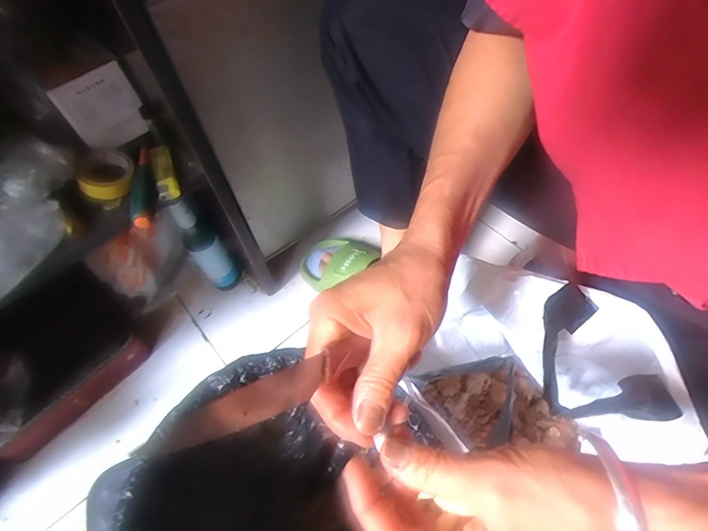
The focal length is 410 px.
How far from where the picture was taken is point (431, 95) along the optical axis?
398 millimetres

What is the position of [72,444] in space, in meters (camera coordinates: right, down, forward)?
(-0.400, 0.253, 0.583)

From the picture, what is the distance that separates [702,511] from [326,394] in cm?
17.2

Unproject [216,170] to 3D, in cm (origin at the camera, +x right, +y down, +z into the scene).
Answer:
(-16.5, -11.4, 49.4)

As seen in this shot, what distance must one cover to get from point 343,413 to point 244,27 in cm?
40.1

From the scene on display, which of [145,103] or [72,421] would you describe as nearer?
[145,103]

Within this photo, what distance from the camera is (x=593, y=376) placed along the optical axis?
0.417 metres

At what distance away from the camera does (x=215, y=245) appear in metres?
0.622

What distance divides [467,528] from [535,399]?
39.8 cm

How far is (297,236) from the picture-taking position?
0.723 meters

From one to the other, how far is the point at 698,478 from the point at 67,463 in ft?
2.298

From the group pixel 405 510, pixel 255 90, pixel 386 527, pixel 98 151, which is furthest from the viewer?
pixel 255 90

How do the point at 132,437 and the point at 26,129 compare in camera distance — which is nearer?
the point at 26,129

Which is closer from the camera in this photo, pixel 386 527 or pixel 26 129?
pixel 386 527

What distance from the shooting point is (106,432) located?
59.5cm

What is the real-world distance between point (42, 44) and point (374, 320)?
58.1 centimetres

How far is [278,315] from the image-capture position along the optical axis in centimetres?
68.0

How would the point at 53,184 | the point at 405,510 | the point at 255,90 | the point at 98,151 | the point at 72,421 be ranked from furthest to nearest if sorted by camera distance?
the point at 72,421 → the point at 255,90 → the point at 98,151 → the point at 53,184 → the point at 405,510

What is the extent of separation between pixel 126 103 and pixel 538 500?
0.506 meters

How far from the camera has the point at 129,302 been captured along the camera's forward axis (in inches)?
26.35

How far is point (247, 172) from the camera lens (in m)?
0.572

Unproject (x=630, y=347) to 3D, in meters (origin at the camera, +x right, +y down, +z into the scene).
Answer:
(0.244, 0.072, 0.363)

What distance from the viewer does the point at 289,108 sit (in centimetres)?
55.9
